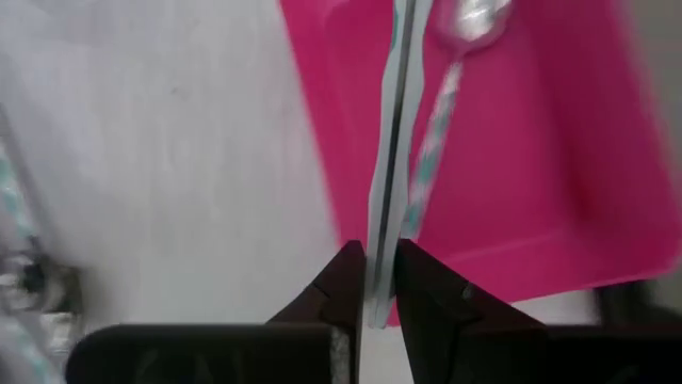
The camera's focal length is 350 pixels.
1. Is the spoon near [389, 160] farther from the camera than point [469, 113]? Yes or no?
No
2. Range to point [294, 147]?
Somewhere near 21.8 cm.
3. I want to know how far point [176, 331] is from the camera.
Roughly 3.5 cm from the viewpoint.
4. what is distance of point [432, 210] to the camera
The depth is 19.9 cm.
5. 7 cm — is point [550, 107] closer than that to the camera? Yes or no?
No
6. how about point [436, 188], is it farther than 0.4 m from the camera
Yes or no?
No
